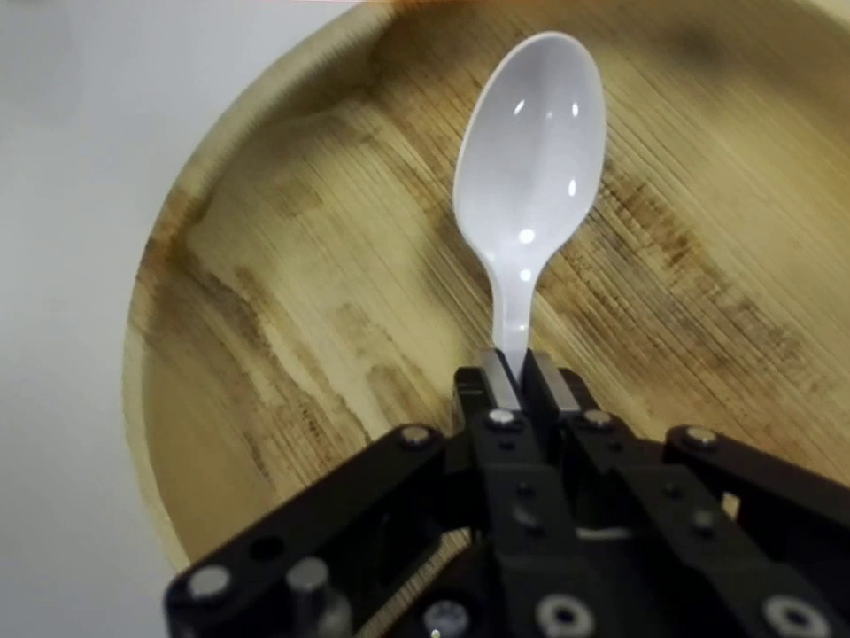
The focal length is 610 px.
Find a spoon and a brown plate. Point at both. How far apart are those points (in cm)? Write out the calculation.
Spoon: pixel (531, 153), depth ≈ 16.1 cm
Brown plate: pixel (752, 311), depth ≈ 17.9 cm
Offset across the image ≈ 8.1 cm
Depth offset = 17.9 − 16.1 = 1.8 cm
Straight-line distance = √(offset across the image² + depth offset²) = √(8.1² + 1.8²) = 8.3 cm
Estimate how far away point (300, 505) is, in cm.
9.8
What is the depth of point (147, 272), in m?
0.16
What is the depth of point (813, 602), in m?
0.07
